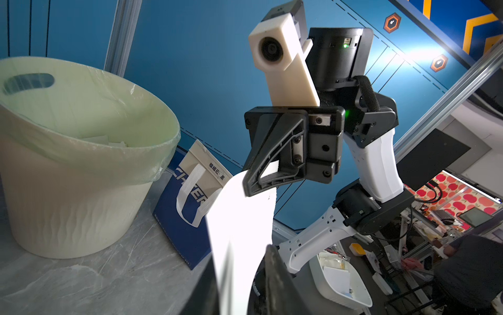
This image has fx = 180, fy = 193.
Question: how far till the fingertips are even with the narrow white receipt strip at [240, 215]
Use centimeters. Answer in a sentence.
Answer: The forward distance from the fingertips along the tool axis to the narrow white receipt strip at [240, 215] is 2.9cm.

